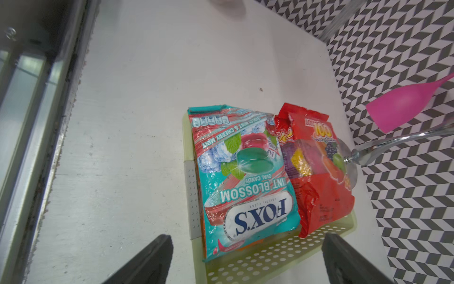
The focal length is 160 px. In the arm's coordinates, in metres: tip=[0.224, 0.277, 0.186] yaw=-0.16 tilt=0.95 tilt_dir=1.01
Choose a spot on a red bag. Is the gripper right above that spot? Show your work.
Red bag: pixel (324, 196)
Going straight down, the gripper lands at: (199, 228)
Offset right in the image: about 0.170 m
Offset up in the image: about 0.038 m
Image right, in the arm's axes = (cos(yaw), sin(yaw)) = (cos(-0.16), sin(-0.16)) = (0.987, -0.159)
Image up, in the arm's axes = (-sin(yaw), cos(yaw)) = (0.159, 0.987)
Move = offset right * image right + offset up * image up = 0.170 * (0.987, -0.159) + 0.038 * (0.159, 0.987) = (0.174, 0.010) m
Goal = tip + move = (0.224, 0.277) + (0.174, 0.010) = (0.398, 0.287) m
Distance to move = sqrt(0.174^2 + 0.010^2) = 0.174 m
Lined up (within 0.02 m)? 0.174 >= 0.02, so no
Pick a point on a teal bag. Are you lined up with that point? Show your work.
Teal bag: pixel (245, 177)
Going straight down, the gripper lands at: (199, 228)
Offset right in the image: about 0.046 m
Offset up in the image: about 0.052 m
Image right, in the arm's axes = (cos(yaw), sin(yaw)) = (cos(-0.16), sin(-0.16)) = (0.987, -0.159)
Image up, in the arm's axes = (-sin(yaw), cos(yaw)) = (0.159, 0.987)
Move = offset right * image right + offset up * image up = 0.046 * (0.987, -0.159) + 0.052 * (0.159, 0.987) = (0.054, 0.044) m
Goal = tip + move = (0.224, 0.277) + (0.054, 0.044) = (0.278, 0.321) m
Distance to move = sqrt(0.054^2 + 0.044^2) = 0.070 m
Lined up (within 0.02 m)? 0.070 >= 0.02, so no
